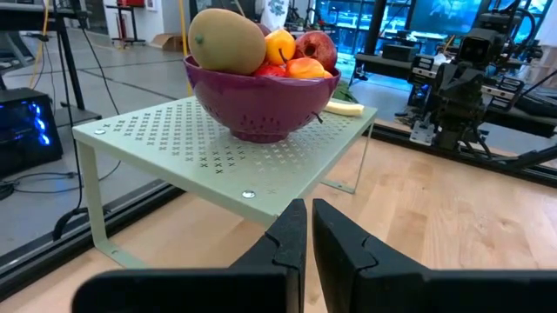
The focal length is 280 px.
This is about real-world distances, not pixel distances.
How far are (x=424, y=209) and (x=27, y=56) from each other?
400.2 cm

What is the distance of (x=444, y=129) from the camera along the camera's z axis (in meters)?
0.68

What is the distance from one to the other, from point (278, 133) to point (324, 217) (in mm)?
178

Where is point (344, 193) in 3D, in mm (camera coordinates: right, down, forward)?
(112, 59, 496)

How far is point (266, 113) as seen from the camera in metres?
0.23

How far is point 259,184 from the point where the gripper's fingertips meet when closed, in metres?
0.10

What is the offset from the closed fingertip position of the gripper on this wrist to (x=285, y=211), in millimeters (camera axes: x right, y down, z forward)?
(-8, -2, -17)

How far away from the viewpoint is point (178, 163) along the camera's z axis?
0.742ft

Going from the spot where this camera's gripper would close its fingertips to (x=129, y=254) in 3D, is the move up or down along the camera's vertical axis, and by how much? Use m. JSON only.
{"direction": "down", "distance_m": 0.092}

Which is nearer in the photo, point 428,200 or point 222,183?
point 222,183

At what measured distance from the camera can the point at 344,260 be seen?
0.221 ft

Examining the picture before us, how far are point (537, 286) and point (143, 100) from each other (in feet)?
11.98

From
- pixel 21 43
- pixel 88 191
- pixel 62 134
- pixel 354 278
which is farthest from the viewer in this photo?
pixel 21 43

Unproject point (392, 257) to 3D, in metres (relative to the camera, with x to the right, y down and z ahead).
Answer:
(0.025, 0.022, 0.062)

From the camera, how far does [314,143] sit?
29.3 centimetres

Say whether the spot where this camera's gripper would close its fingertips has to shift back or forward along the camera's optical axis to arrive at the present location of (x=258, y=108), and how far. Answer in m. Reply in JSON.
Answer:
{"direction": "forward", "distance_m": 0.114}

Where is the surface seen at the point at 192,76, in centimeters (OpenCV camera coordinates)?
(-7.2, -6.8, 23.0)

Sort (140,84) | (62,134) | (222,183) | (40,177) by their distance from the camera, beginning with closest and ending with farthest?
(222,183) < (40,177) < (62,134) < (140,84)

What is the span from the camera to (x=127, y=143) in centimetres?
25.0

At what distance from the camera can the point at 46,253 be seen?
299mm

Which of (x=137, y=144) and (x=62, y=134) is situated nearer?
(x=137, y=144)

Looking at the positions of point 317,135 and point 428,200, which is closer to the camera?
point 317,135

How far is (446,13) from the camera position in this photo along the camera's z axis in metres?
1.07

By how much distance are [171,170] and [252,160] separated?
0.07 m

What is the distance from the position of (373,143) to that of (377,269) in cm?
69.6

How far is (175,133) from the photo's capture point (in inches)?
10.93

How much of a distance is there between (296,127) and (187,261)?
0.674ft
